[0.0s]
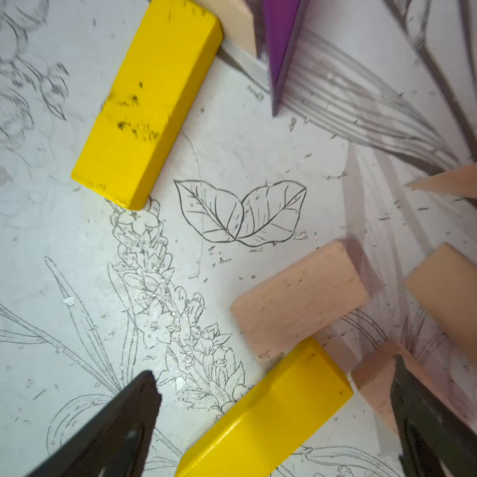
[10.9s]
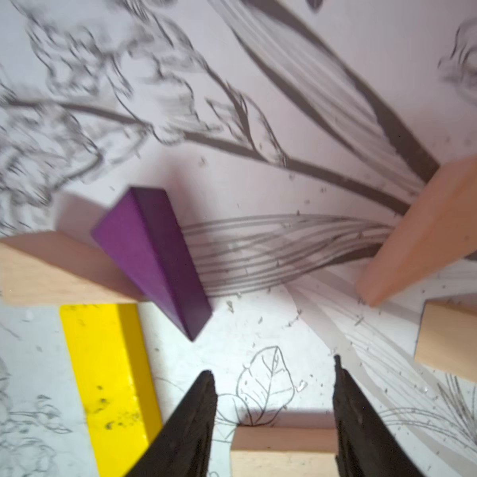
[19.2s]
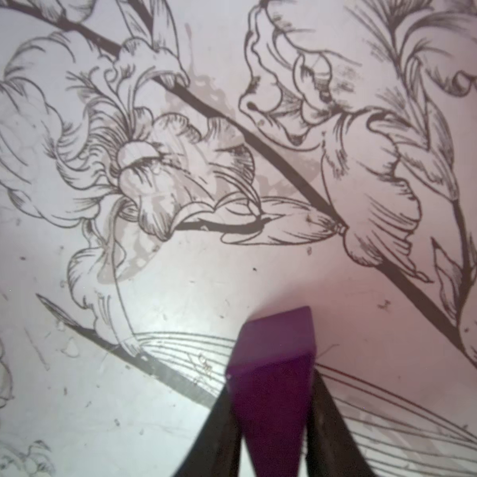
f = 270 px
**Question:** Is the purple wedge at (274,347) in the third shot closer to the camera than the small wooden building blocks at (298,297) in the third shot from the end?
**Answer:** Yes.

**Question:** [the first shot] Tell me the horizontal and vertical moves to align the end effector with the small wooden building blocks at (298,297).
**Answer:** 0.4 inches right, 0.3 inches up.

